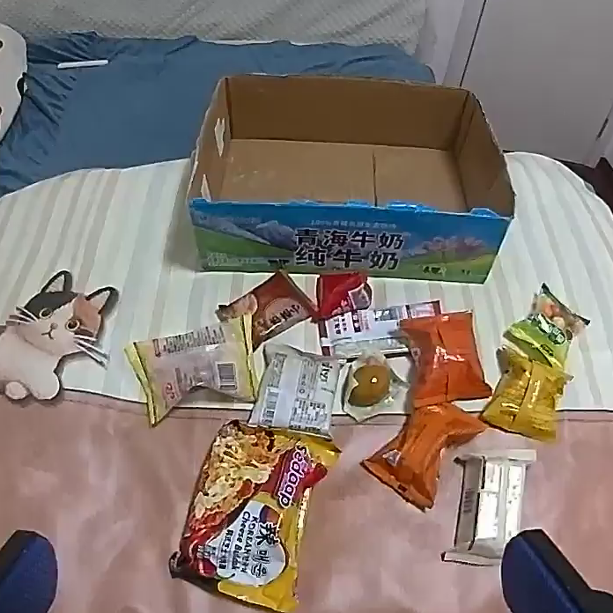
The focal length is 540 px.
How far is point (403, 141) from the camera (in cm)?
61.8
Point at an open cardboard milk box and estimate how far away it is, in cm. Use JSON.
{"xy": [350, 244], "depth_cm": 47.4}
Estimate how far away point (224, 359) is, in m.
0.463
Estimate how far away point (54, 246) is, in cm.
52.0
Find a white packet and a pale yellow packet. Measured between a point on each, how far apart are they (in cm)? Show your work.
White packet: pixel (297, 389), depth ≈ 44.9 cm
Pale yellow packet: pixel (191, 372), depth ≈ 45.8 cm
Offset in the image plane ≈ 9.1 cm
Depth offset = 45.8 - 44.9 = 0.9 cm
Distance = sqrt(offset in the image plane^2 + depth offset^2) = sqrt(9.1^2 + 0.9^2) = 9.1 cm
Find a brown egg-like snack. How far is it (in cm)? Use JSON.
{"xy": [369, 385], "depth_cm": 44.7}
